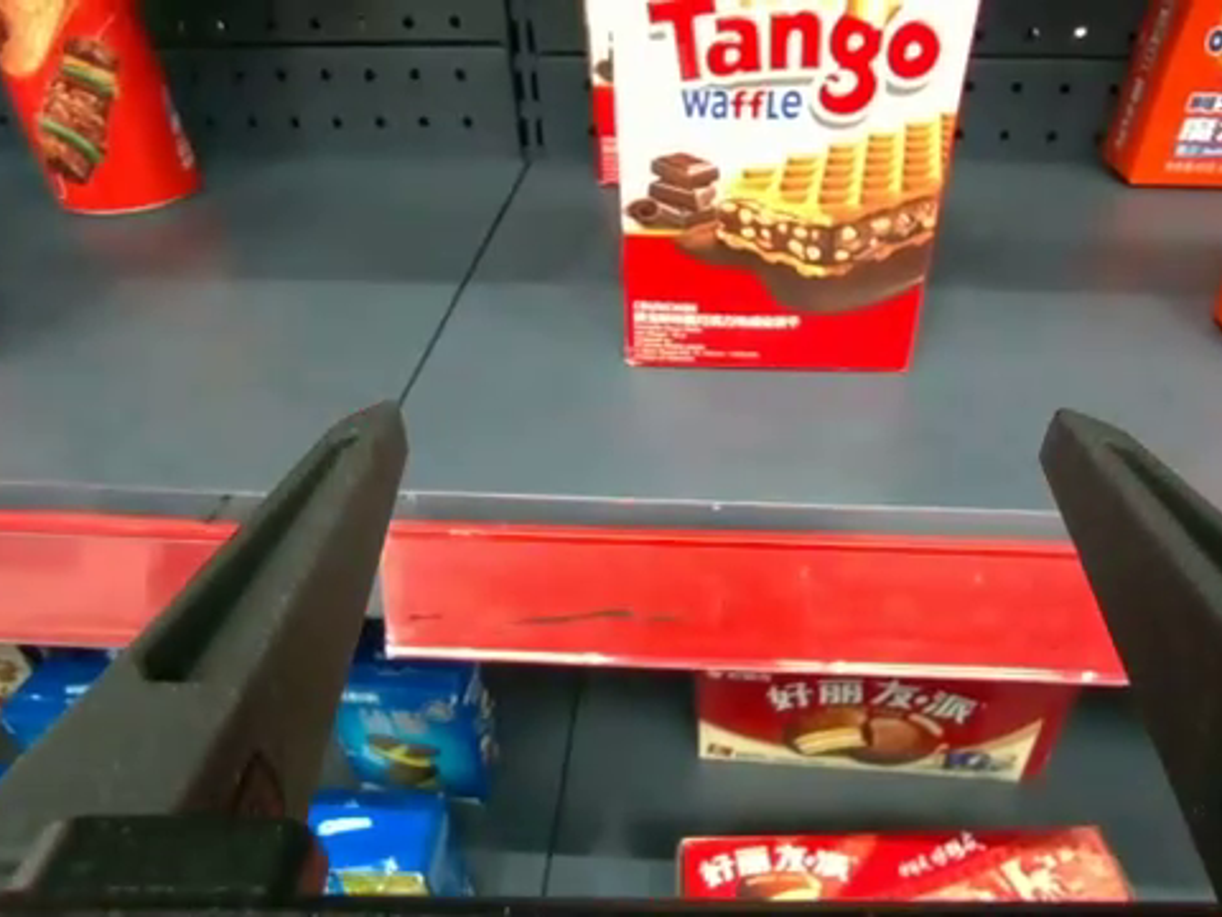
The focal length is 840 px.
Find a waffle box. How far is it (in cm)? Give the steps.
Pixel: (785, 92)
Endpoints: (622, 184), (945, 184)
Size in pixels = 945 - 622 = 323 px
Physical size ≈ 9.6 cm
Distance from the camera = focal length · physical size / size in pixels = 840 · 9.6 / 323 = 25.0 cm
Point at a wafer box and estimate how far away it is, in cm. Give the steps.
Pixel: (823, 722)
Endpoints: (699, 715), (1057, 733)
Size in pixels = √((1057 - 699)² + (733 - 715)²) = 358 px
Physical size ≈ 24.9 cm
Distance from the camera = focal length · physical size / size in pixels = 840 · 24.9 / 358 = 58.4 cm
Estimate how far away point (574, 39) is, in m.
0.445
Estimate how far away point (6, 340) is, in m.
0.312
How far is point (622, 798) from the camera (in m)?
0.602
